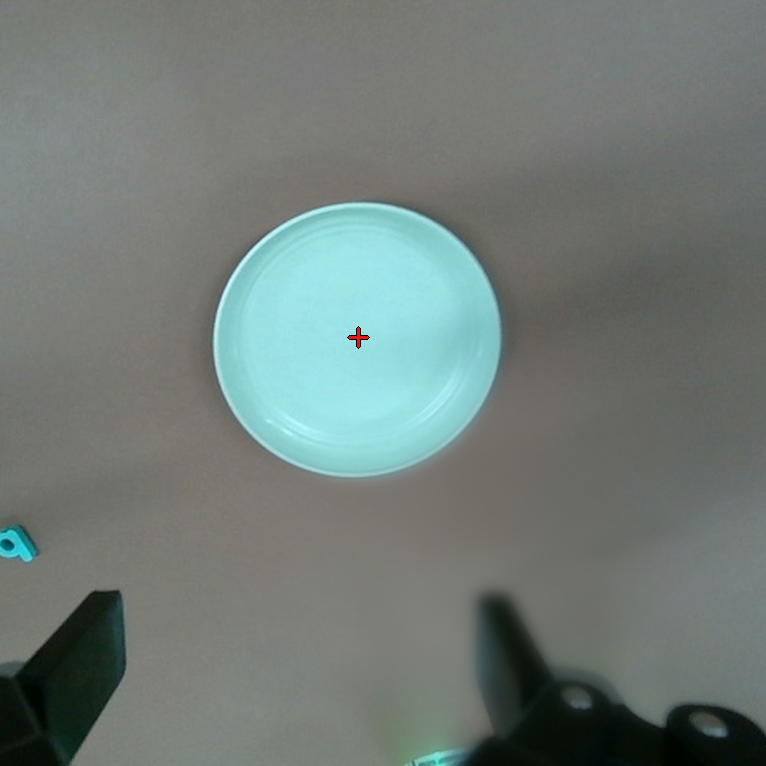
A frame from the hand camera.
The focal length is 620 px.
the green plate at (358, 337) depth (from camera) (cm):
44.6
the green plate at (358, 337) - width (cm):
20.0
